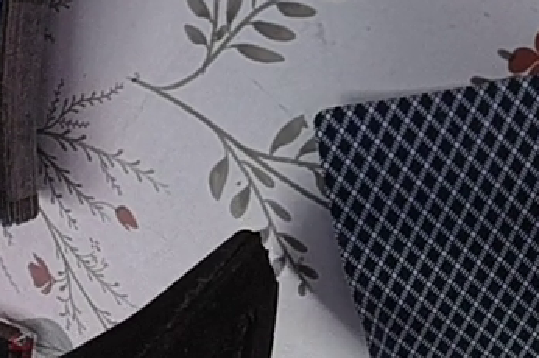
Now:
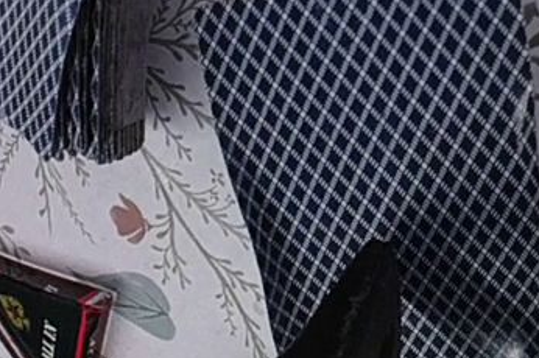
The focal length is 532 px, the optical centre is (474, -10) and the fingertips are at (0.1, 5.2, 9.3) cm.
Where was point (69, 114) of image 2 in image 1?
out of view
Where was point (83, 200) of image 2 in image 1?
[10, 256]
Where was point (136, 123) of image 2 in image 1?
[29, 198]
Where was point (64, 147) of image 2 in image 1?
out of view
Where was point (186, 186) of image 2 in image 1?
[75, 249]
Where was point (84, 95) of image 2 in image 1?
out of view
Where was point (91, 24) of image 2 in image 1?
out of view
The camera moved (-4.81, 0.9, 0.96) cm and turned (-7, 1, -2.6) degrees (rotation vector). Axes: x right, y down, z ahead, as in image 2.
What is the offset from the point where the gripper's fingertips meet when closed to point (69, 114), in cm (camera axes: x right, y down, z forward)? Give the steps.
Same point in image 1: out of view, so can't triangulate
Depth ≈ 7.4 cm
Right of the camera ≈ -7.2 cm
Down from the camera ≈ 2.2 cm
Offset = (right, down, depth) − fingertips = (-7.2, 2.2, 7.4) − (0.1, 5.2, 9.3) = (-7.3, -3.0, -1.9) cm
Between the fingers? no
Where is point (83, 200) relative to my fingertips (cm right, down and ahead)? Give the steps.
Same point in image 1: (10, 256)
Lens distortion: too large to triangulate
Depth ≈ 9.8 cm
Right of the camera ≈ -9.5 cm
Down from the camera ≈ 5.1 cm
Offset = (right, down, depth) − fingertips = (-9.5, 5.1, 9.8) − (0.1, 5.2, 9.3) = (-9.6, -0.1, 0.5) cm
Between the fingers? no
